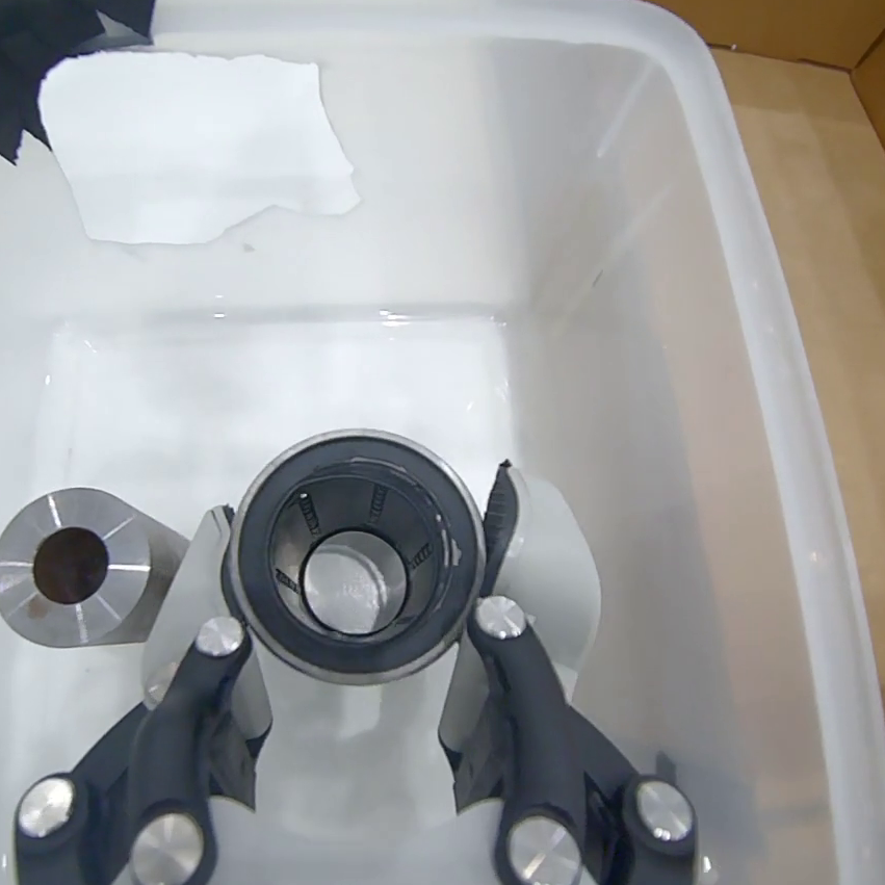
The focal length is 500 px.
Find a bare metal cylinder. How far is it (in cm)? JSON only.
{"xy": [67, 581], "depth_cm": 12.3}
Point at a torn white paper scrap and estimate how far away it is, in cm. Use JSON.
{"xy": [200, 147], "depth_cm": 12.2}
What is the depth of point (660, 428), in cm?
10.8
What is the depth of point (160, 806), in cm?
6.3
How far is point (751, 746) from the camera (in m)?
0.08
